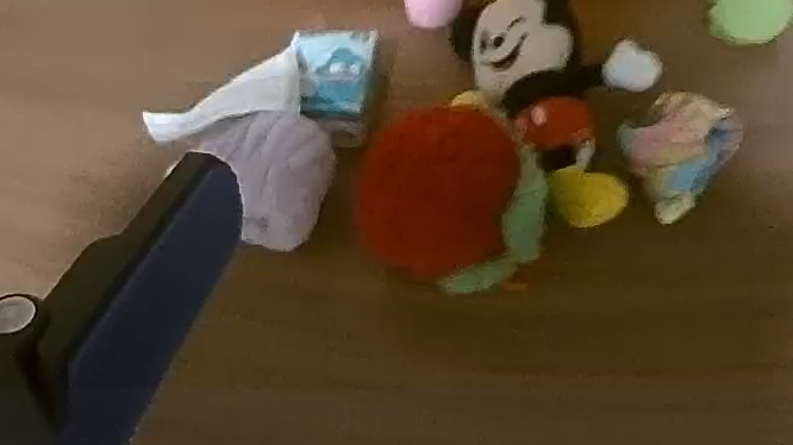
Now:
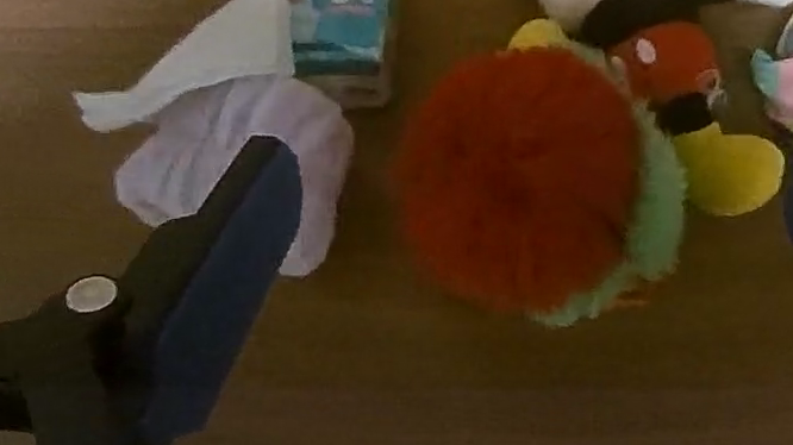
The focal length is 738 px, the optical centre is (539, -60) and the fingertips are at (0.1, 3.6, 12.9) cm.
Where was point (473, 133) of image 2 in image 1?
[406, 161]
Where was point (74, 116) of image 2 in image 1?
[140, 129]
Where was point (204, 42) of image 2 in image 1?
[237, 89]
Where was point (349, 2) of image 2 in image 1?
[342, 73]
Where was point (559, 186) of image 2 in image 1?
[459, 198]
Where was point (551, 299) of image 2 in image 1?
[449, 271]
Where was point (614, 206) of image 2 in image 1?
[496, 213]
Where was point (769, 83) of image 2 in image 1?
[628, 143]
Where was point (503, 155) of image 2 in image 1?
[425, 176]
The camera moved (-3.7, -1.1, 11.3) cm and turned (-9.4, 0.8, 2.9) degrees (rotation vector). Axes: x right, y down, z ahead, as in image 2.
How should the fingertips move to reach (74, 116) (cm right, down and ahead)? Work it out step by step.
Same point in image 1: (140, 129)
Lens distortion: too large to triangulate
Depth by eye: about 27.1 cm
Right of the camera: about -20.5 cm
Down from the camera: about 7.7 cm
Offset = (right, down, depth) - fingertips = (-20.5, 7.7, 27.1) - (0.1, 3.6, 12.9) = (-20.6, 4.1, 14.2) cm
Is that point where the fingertips would close? no
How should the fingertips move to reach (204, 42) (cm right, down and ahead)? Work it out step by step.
Same point in image 1: (237, 89)
Lens distortion: too large to triangulate
Depth by eye: about 24.1 cm
Right of the camera: about -11.9 cm
Down from the camera: about 3.6 cm
Offset = (right, down, depth) - fingertips = (-11.9, 3.6, 24.1) - (0.1, 3.6, 12.9) = (-12.0, 0.0, 11.2) cm
Is that point where the fingertips would close? no
